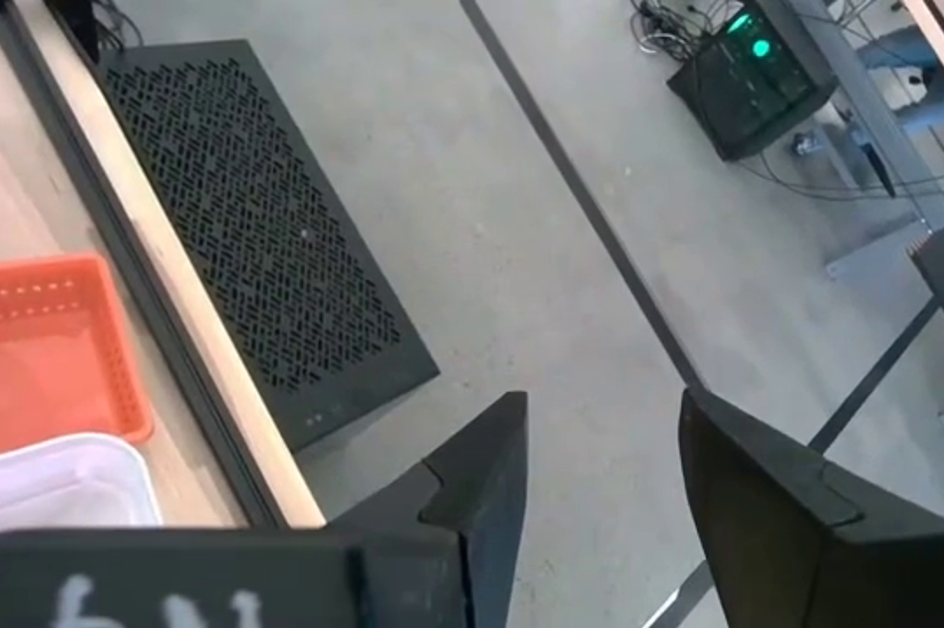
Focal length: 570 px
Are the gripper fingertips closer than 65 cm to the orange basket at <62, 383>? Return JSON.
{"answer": true}
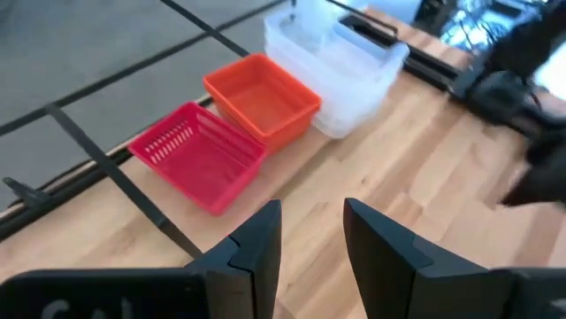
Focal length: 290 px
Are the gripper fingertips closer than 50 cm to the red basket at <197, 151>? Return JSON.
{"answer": true}
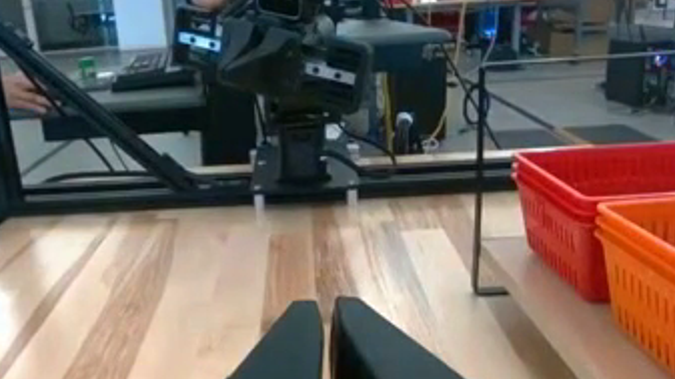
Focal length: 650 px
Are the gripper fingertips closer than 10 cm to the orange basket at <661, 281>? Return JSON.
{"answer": false}
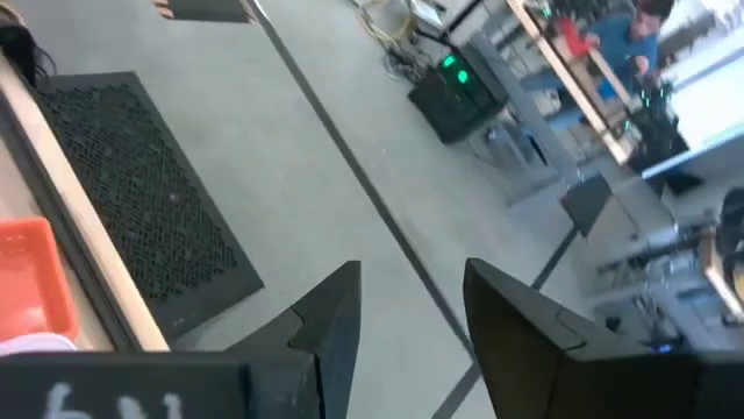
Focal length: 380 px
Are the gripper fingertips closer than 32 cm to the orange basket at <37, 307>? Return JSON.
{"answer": false}
